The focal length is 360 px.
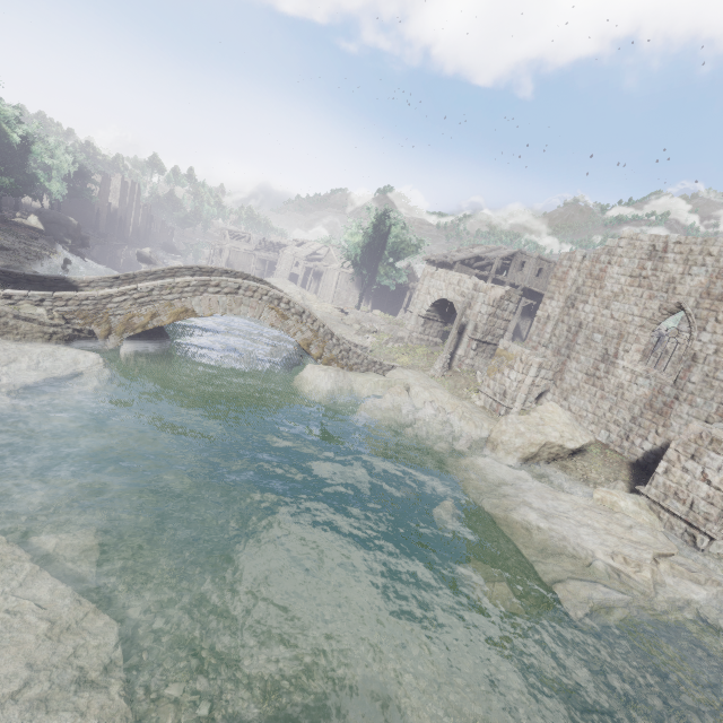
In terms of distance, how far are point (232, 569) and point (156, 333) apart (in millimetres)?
12700

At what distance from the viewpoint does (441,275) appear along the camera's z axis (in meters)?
27.5

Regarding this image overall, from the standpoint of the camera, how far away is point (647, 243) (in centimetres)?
1666

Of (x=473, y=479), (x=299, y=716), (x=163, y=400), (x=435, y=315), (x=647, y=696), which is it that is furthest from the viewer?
(x=435, y=315)

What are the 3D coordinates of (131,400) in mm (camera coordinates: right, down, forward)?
(-8625, 1462, 13562)

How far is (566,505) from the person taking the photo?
12055mm

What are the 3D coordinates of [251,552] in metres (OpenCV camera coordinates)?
(-2.67, 4.64, 8.77)

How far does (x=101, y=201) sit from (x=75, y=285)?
2621 inches

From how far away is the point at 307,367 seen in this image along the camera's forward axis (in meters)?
20.0

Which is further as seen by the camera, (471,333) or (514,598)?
(471,333)

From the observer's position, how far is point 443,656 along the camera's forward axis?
24.3ft

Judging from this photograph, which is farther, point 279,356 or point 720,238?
point 279,356

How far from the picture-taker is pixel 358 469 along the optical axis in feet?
44.0

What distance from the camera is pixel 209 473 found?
36.5 feet

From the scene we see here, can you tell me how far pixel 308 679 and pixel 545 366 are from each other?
17314mm

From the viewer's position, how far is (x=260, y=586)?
314 inches

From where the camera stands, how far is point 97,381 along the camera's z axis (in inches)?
513

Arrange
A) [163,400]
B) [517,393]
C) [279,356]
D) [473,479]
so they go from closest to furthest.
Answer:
[473,479], [163,400], [517,393], [279,356]

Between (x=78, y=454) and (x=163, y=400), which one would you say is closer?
(x=78, y=454)

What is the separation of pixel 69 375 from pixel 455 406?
16995 mm

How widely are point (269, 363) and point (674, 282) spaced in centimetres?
2067

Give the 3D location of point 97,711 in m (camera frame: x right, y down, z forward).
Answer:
(-3.76, 4.99, 5.16)

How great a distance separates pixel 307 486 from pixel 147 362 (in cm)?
1009
